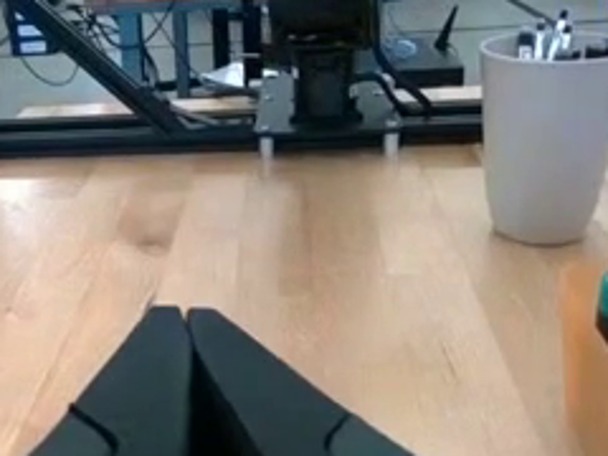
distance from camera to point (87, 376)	16.8 inches.
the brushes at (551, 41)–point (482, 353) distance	8.9 inches.
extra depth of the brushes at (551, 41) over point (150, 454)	20.0 inches.
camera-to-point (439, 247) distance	22.5 inches.
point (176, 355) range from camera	3.4 inches.
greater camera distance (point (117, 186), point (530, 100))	Point (117, 186).
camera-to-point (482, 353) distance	18.0 inches.
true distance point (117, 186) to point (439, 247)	10.7 inches.
